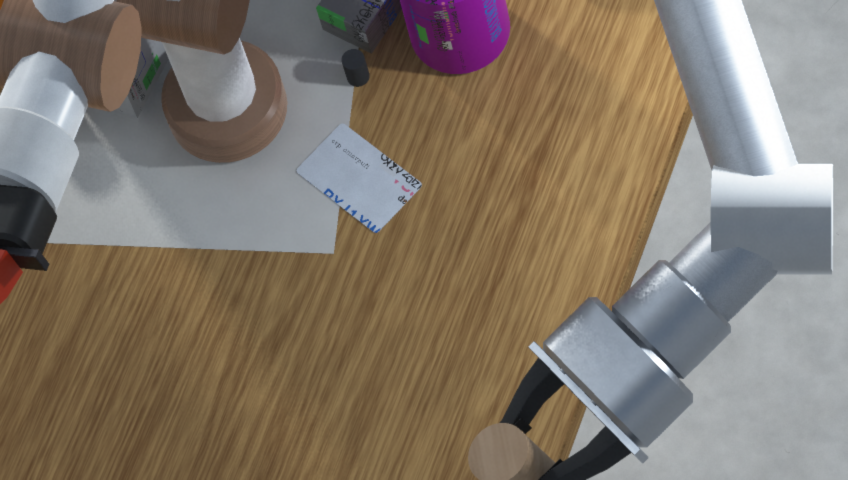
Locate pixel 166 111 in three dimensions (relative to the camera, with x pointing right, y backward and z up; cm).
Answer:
(-19.9, -250.1, 9.9)

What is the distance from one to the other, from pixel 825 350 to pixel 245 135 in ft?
3.40

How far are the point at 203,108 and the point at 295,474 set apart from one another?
29.4 centimetres

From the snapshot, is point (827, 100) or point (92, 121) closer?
point (92, 121)

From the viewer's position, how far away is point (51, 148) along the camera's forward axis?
209.1 cm

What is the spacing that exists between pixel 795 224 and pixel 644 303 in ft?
0.37

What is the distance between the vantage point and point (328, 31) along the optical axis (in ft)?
8.36

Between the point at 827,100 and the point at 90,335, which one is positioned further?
the point at 827,100

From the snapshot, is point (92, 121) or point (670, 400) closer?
point (670, 400)

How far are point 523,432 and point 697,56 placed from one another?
0.28 m

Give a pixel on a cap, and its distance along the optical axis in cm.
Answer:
(355, 67), 250.2 cm

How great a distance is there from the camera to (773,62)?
3.49 m

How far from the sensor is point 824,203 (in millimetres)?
2125

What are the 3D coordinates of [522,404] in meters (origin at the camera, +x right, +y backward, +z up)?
(0.066, -2.173, -0.110)

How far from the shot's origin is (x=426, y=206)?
247.6 cm

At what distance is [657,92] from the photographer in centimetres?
249.3

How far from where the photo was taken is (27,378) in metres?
2.46

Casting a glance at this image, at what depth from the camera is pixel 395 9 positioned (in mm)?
2541
